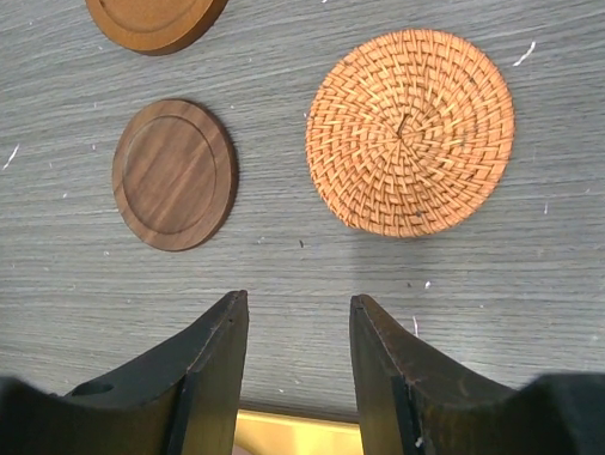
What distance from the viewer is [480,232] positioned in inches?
8.56

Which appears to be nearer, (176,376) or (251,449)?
(176,376)

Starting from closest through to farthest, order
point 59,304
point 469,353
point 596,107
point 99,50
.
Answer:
point 596,107 → point 469,353 → point 99,50 → point 59,304

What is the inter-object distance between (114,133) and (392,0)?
18.8 centimetres

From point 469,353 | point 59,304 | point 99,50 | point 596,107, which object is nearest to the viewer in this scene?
point 596,107

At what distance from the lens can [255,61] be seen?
0.858 feet

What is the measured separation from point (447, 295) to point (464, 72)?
0.336 feet

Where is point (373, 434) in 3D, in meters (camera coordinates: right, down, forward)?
(0.014, 0.042, 0.094)

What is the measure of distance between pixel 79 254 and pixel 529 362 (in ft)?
0.930

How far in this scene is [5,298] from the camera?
0.356 meters

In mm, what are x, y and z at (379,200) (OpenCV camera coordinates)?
(38, -13, 229)

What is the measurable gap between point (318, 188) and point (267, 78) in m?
0.069

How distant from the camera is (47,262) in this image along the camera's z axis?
1.099 feet

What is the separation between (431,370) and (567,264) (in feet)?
0.501

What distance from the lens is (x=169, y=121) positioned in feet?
0.916

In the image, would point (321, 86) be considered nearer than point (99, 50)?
Yes

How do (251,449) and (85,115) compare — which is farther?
(85,115)

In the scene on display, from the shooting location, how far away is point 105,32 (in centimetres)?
28.9

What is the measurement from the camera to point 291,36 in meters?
0.252

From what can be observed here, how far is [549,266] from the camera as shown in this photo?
0.206 m

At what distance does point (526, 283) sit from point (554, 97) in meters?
0.082

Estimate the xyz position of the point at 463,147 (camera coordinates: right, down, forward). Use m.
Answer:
(0.073, -0.036, 0.212)

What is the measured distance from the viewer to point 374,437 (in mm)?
92
